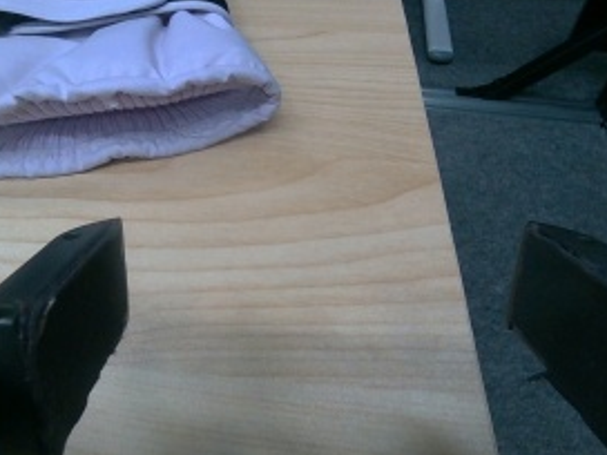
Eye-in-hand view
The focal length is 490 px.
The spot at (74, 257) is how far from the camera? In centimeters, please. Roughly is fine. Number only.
8

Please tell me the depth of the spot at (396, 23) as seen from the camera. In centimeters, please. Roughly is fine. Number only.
26

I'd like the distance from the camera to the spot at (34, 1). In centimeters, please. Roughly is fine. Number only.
18

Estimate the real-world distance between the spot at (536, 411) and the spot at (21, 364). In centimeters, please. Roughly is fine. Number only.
87

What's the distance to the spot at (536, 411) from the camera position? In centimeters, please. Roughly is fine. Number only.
78

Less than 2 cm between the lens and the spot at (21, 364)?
no

